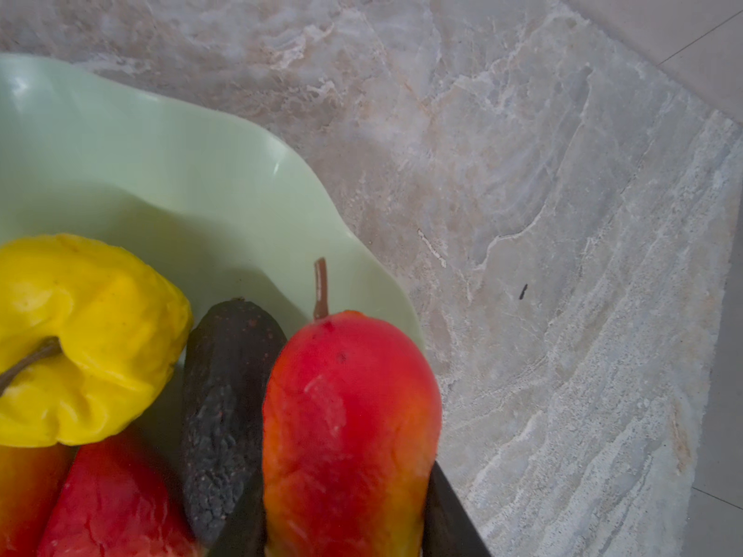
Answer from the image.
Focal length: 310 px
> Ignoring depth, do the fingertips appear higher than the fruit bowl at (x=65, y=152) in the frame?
No.
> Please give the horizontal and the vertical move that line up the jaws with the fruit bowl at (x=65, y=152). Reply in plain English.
Relative to where the gripper currently aims, the fruit bowl lies 9.9 cm left and 8.0 cm up.
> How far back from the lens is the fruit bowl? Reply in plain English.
From where the picture was taken, the fruit bowl is about 10.4 cm away.
